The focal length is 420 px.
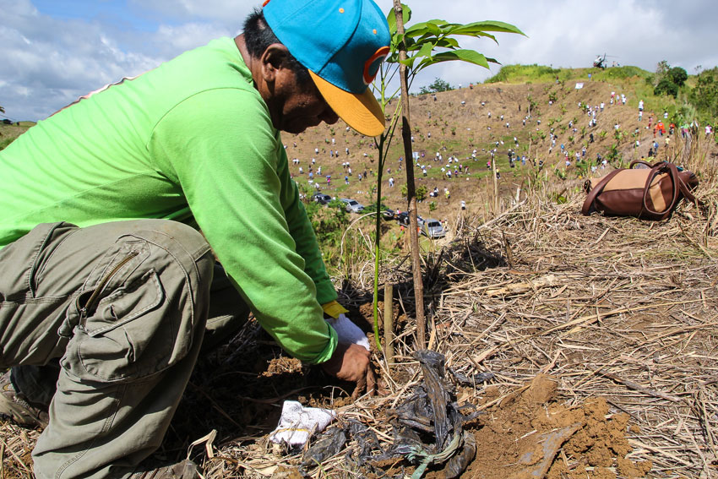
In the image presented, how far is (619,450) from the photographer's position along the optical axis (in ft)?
3.58

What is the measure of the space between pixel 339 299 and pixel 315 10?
1.38 meters

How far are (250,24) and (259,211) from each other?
653 mm

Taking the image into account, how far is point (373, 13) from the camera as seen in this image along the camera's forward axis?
1.32 meters

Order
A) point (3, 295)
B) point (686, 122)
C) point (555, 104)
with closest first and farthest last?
point (3, 295) → point (686, 122) → point (555, 104)

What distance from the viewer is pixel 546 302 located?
1891 millimetres

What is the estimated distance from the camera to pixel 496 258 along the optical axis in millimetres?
2283

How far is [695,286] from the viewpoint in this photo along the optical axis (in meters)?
1.86

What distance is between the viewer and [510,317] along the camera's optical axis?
5.99 feet

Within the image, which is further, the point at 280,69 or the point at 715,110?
the point at 715,110

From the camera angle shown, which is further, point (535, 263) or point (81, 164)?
point (535, 263)

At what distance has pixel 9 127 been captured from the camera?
6.95m

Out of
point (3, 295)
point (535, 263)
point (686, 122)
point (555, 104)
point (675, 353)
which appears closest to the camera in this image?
point (3, 295)

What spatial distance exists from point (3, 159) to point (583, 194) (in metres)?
3.33

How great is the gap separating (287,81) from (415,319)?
1.16m

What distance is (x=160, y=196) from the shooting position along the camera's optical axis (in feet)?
4.34

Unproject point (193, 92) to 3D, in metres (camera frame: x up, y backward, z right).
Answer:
(0.40, -1.17, -0.45)

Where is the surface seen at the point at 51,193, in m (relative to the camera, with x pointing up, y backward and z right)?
(0.14, -1.26, -0.92)

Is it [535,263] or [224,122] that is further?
[535,263]

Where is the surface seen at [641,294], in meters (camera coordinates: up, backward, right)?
(-0.24, -1.87, 1.25)

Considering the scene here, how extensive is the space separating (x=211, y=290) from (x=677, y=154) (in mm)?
3660

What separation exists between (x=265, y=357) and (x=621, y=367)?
1.36 metres

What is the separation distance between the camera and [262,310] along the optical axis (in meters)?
1.23
